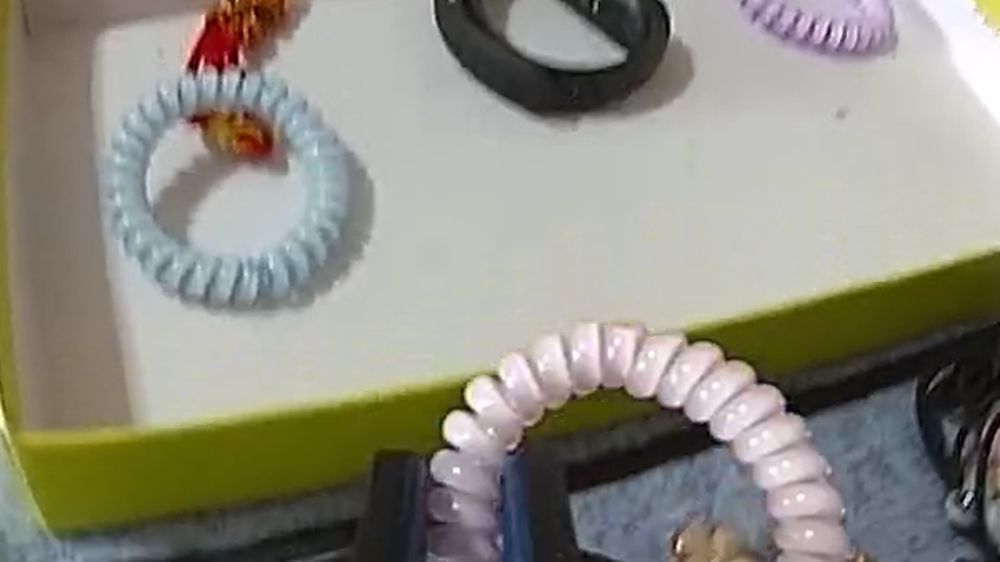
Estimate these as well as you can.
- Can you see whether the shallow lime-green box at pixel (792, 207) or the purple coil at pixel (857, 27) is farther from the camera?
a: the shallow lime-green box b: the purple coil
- b
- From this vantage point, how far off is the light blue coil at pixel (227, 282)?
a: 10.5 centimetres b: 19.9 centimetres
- b
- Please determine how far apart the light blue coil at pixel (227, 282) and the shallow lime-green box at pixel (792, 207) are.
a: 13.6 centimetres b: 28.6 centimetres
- a
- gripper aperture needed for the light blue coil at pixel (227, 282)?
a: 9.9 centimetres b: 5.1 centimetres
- b
